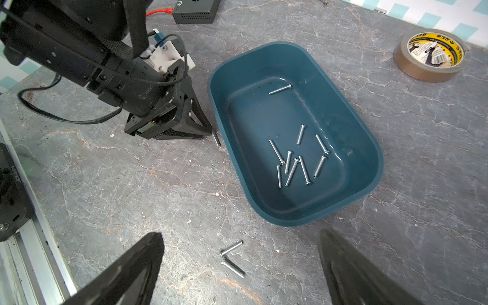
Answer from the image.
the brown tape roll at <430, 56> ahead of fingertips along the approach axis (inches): 11
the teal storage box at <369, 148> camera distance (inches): 8
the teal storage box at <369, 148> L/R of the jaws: right
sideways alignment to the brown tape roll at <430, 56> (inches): right: 13
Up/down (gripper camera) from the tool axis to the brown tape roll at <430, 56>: up
